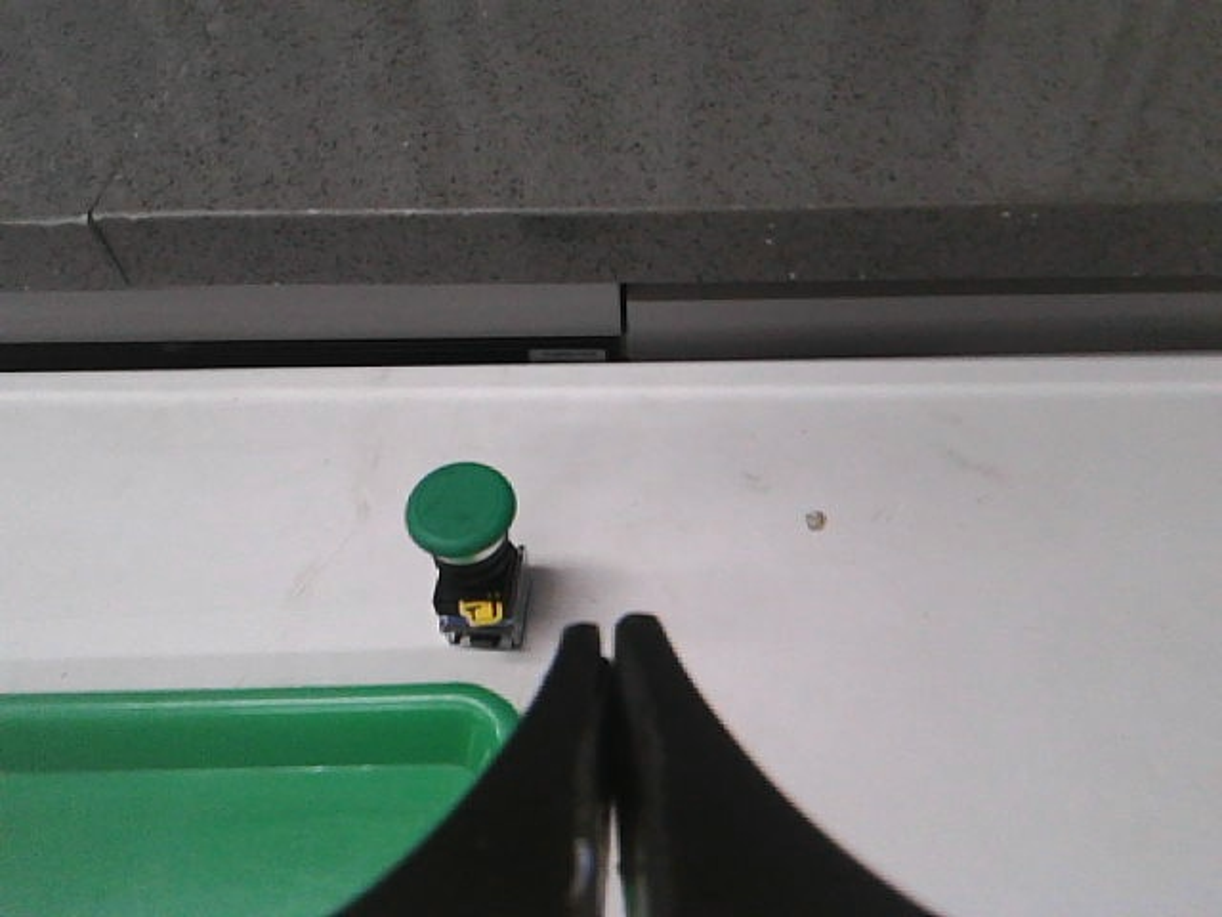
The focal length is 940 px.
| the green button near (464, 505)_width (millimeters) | 37 |
